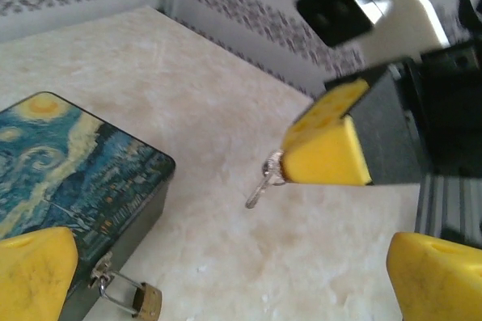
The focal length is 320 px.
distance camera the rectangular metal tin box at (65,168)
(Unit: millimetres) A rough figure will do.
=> 286
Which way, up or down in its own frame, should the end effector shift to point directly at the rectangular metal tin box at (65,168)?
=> down
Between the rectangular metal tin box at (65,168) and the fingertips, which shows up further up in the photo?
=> the rectangular metal tin box at (65,168)
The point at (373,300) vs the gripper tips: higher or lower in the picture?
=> lower
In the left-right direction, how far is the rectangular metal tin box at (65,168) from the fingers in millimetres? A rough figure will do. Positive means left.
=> +150
